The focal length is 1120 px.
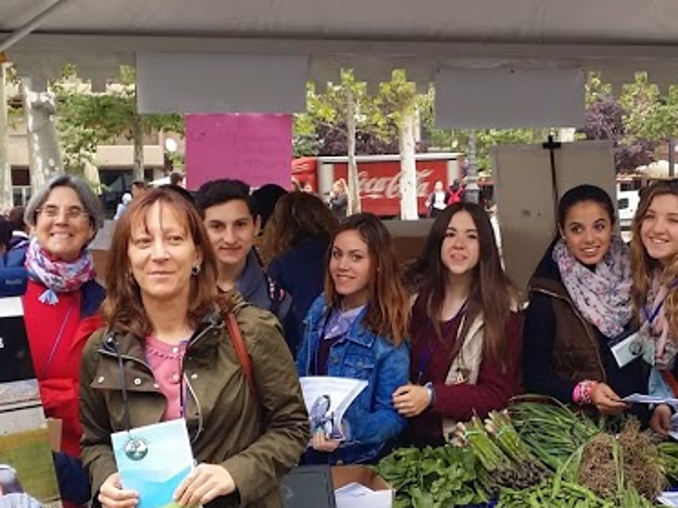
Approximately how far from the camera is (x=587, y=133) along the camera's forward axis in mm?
45587

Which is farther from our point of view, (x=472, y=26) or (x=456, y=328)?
(x=472, y=26)

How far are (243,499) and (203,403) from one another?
20cm

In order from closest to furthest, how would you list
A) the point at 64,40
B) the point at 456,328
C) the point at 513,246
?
the point at 456,328 → the point at 64,40 → the point at 513,246

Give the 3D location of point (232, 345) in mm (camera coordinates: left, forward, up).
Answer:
(214, 2252, -183)

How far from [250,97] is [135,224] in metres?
5.75

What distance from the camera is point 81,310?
116 inches

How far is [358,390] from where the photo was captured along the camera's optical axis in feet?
9.58

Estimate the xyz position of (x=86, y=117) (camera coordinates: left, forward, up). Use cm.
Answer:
(552, 2455, 300)

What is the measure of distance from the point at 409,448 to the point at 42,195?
1266mm

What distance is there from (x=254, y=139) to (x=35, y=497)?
701cm

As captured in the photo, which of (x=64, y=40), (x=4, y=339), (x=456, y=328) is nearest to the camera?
(x=4, y=339)

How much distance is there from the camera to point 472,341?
329 cm

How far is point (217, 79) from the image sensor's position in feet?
25.7

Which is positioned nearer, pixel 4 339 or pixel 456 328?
pixel 4 339

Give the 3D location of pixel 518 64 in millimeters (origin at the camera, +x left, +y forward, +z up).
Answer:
(-1367, 8426, 1443)

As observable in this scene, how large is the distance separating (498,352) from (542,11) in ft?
16.7

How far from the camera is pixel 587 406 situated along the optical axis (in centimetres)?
317

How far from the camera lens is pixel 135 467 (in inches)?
83.8

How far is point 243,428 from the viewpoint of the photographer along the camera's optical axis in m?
2.24

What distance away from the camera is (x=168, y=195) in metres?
2.27

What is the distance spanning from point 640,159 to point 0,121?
141 feet
